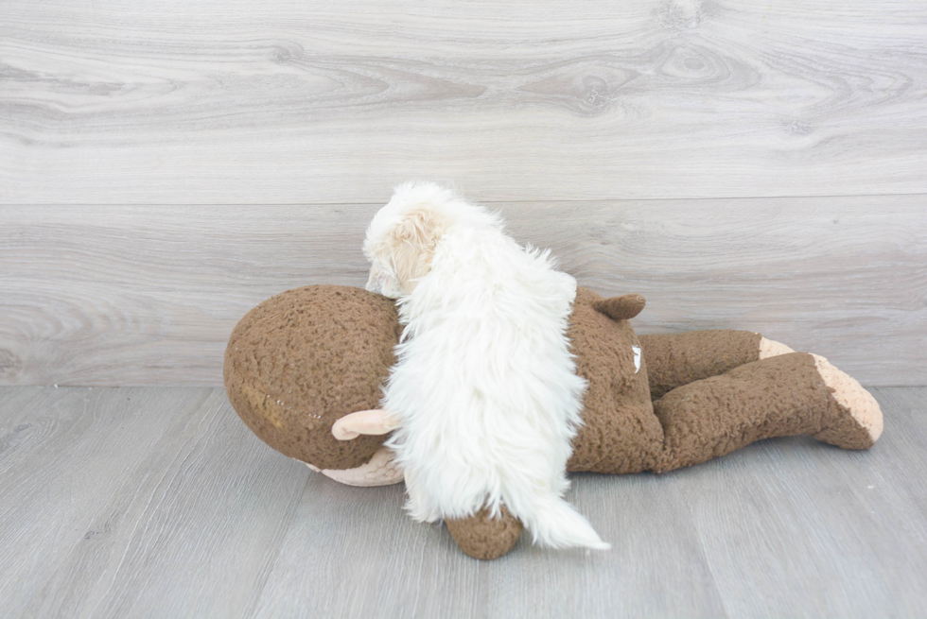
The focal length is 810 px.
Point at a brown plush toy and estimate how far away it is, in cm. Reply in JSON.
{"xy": [622, 413], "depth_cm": 64.4}
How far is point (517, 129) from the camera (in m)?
0.73
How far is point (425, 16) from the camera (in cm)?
70.9
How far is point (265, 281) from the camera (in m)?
0.80
